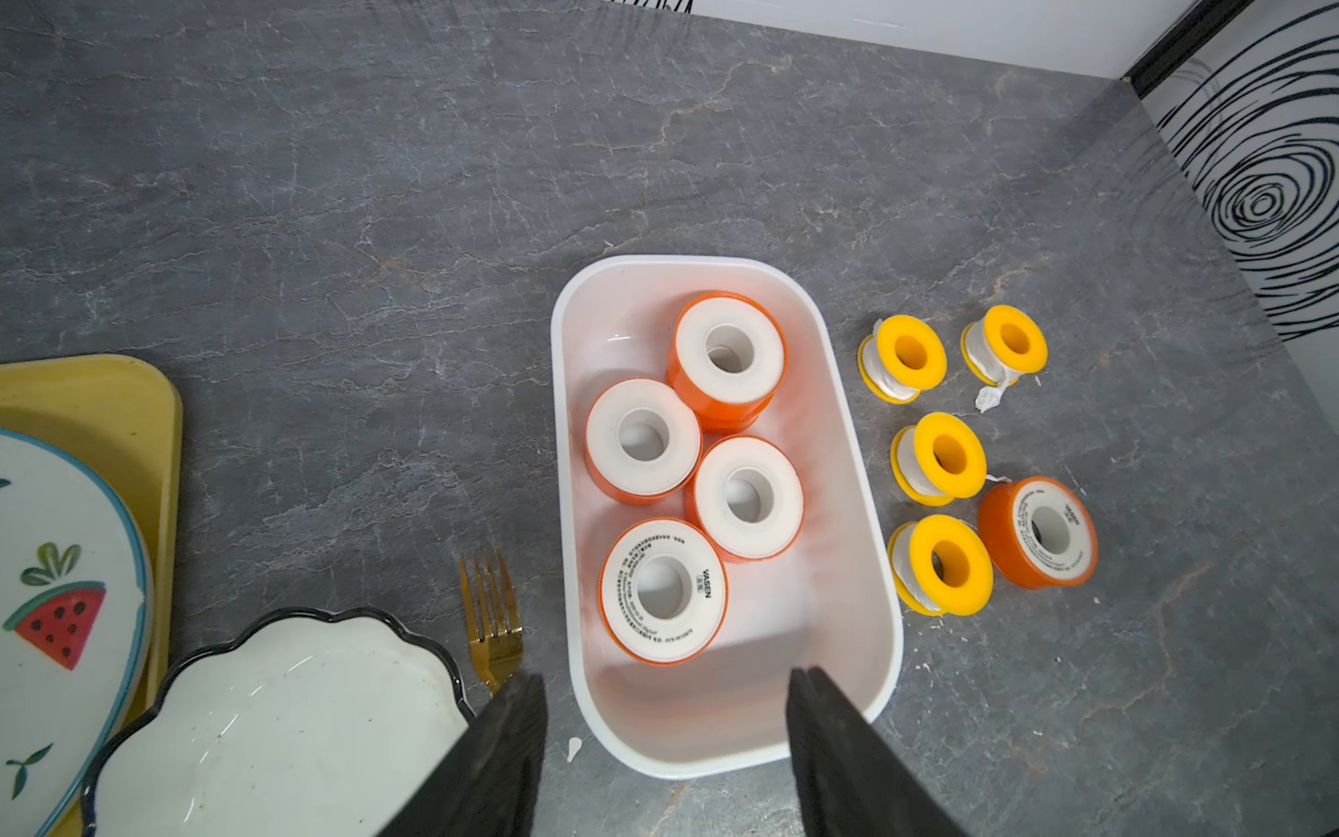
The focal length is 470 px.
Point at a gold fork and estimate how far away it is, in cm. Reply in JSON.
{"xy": [490, 626], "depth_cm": 25.2}
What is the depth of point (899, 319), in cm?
35.5
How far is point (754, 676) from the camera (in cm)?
27.1
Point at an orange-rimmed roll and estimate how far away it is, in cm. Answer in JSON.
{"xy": [1034, 521], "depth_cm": 33.5}
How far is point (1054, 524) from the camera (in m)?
0.33
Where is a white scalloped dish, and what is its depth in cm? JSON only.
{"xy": [304, 725], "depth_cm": 21.6}
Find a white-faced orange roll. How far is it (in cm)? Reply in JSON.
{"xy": [727, 347], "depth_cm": 29.6}
